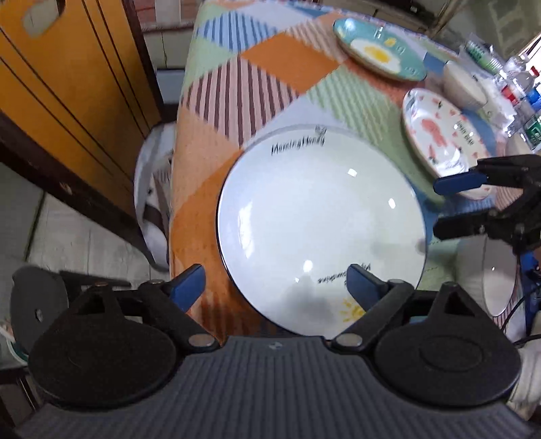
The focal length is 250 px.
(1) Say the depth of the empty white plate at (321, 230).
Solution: About 0.236 metres from the camera.
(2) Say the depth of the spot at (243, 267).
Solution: About 0.192 metres from the camera.
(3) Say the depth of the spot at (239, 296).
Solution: About 0.205 metres from the camera.
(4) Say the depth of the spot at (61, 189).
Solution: About 0.235 metres from the camera.
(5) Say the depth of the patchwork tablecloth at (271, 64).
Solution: About 0.324 metres from the camera.
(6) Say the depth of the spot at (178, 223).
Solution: About 0.221 metres from the camera.
